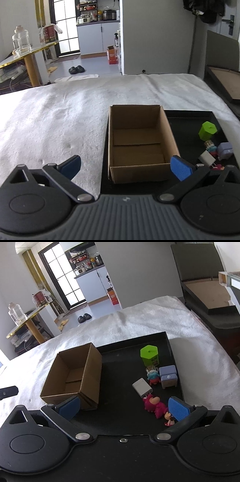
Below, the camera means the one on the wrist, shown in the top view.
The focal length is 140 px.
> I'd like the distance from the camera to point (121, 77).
750 mm
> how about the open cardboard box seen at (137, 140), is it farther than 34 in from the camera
no
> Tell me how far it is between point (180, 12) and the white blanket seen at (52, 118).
1606 mm
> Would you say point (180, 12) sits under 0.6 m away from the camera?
no
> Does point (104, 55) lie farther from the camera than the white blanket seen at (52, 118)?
yes
